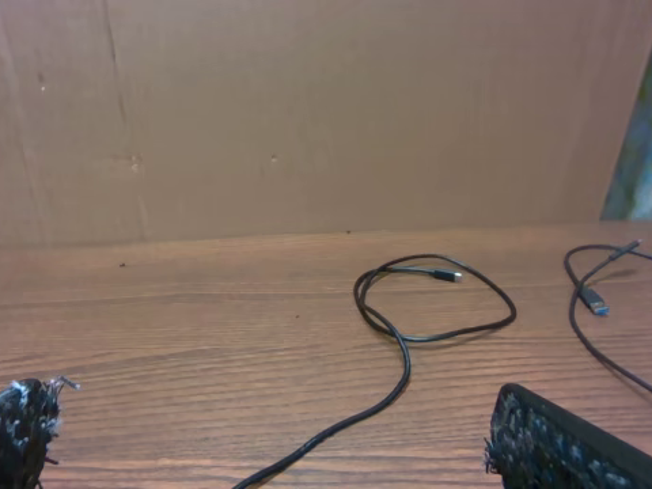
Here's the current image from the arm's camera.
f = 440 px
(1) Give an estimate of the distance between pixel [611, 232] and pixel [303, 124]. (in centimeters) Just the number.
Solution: 44.6
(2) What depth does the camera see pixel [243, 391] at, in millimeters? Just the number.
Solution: 356
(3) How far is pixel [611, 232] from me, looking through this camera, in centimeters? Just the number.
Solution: 64.1
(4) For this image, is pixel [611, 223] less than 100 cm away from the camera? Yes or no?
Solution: yes
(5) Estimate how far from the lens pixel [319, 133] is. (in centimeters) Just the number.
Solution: 59.3
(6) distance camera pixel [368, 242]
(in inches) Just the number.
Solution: 24.2
